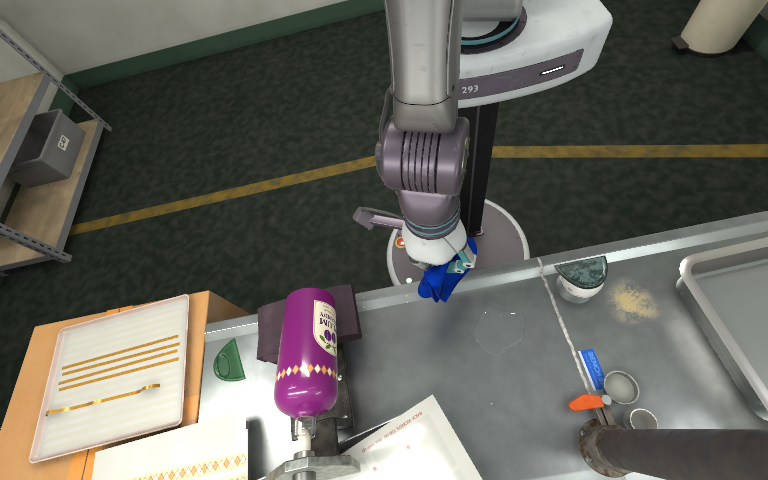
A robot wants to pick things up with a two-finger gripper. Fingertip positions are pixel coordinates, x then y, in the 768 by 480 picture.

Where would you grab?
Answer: [[574, 259], [589, 304]]

